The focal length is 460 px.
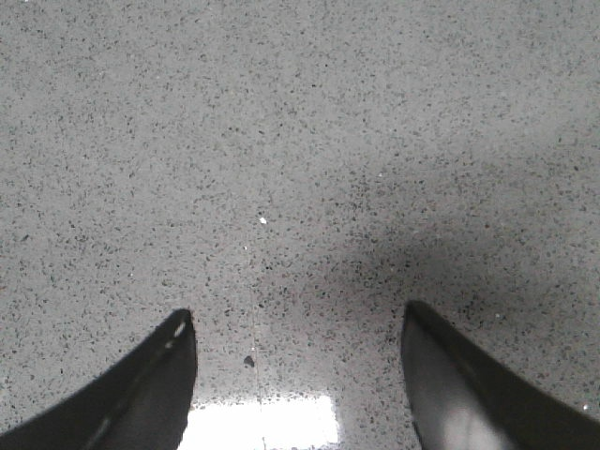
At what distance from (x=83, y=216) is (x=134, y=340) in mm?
93

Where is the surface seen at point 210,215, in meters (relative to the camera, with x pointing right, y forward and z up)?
(-0.058, 0.312, -0.001)

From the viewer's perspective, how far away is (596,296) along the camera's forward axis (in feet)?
0.904

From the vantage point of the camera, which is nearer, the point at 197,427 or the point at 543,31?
the point at 197,427

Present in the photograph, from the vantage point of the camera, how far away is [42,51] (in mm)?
354

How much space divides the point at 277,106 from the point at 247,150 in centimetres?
3.8

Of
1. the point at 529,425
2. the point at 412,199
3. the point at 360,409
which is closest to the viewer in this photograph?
the point at 529,425

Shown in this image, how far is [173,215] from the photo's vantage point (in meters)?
0.314

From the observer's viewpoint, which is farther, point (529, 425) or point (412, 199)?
point (412, 199)

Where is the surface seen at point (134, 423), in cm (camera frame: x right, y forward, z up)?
(-2.6, 7.4, -3.3)

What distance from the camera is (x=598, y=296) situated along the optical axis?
10.84 inches

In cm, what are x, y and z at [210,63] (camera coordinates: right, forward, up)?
(-6.3, 33.7, 11.0)

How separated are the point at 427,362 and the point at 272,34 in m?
0.294

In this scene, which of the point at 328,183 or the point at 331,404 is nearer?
the point at 331,404

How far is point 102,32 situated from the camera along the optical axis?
0.352m

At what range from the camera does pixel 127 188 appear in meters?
0.322

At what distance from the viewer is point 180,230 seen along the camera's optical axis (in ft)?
1.022

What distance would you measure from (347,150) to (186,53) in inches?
5.53

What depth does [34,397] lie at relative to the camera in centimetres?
29.8

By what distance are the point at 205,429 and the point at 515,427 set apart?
0.256 m

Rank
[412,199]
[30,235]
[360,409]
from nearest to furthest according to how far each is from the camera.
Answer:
1. [360,409]
2. [412,199]
3. [30,235]

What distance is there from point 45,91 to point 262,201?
0.611 feet

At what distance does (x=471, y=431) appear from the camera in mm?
75
